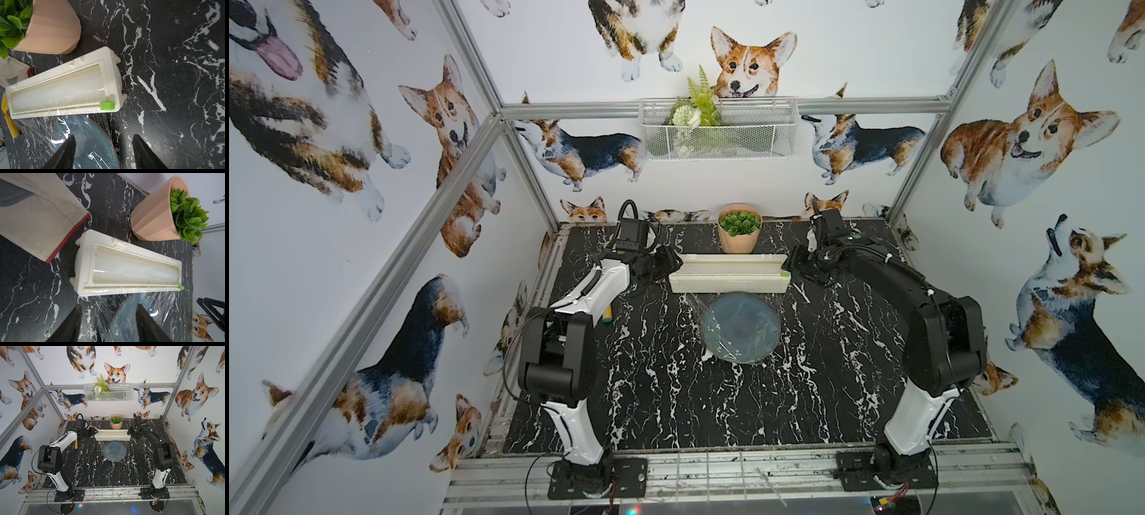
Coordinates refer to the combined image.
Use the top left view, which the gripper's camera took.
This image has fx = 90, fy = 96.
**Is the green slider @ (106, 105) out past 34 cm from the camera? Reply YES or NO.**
NO

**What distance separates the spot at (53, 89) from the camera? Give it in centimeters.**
19.2 cm.

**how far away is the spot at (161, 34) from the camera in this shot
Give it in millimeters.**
184 mm, roughly.

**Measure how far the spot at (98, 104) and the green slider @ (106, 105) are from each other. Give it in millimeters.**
Roughly 21 mm.

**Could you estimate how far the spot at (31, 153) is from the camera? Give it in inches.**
Close to 14.6 in.

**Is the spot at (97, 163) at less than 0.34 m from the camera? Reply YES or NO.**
YES

